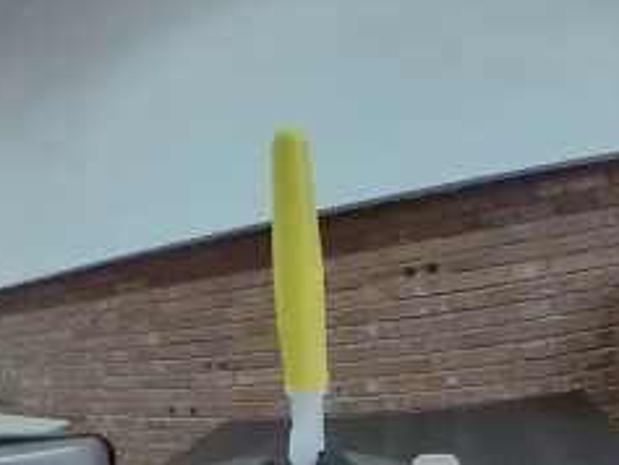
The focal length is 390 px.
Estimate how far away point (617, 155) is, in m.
0.926
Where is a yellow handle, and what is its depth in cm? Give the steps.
Position in the image: (296, 246)
Opposite edges: (290, 128), (304, 389)
Span in pixels = sqrt((304 - 290)^2 + (389 - 128)^2) = 261 px
True span: about 8.1 cm
Depth = focal length * true span / span in pixels = 390 * 8.1 / 261 = 12.1 cm
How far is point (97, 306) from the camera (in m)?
1.578
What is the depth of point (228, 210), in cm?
123.8
